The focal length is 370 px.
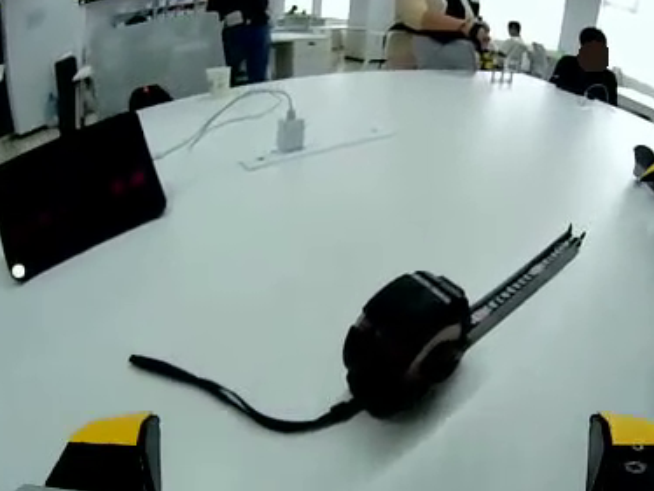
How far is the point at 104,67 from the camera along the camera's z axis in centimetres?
94.0

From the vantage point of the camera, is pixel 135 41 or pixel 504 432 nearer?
pixel 504 432

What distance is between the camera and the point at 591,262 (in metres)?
0.360

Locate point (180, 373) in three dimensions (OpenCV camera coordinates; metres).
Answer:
(-0.114, 0.095, 0.256)

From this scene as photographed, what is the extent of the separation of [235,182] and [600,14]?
5063 millimetres

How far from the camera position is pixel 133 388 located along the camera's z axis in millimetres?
245

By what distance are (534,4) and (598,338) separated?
18.009 ft

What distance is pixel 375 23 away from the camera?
524.9cm

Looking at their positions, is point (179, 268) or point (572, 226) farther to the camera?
point (572, 226)

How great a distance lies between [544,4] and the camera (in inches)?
141.33

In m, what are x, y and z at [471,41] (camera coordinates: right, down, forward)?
(0.632, -0.960, 1.434)

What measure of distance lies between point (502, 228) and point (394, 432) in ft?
1.001

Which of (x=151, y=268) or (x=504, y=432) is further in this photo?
(x=151, y=268)

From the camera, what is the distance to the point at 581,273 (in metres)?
0.346

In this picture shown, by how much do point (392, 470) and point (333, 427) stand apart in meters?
0.049

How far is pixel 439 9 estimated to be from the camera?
4.453ft

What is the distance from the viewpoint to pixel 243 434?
0.221m

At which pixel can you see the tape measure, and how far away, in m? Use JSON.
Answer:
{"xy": [408, 334], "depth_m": 0.193}
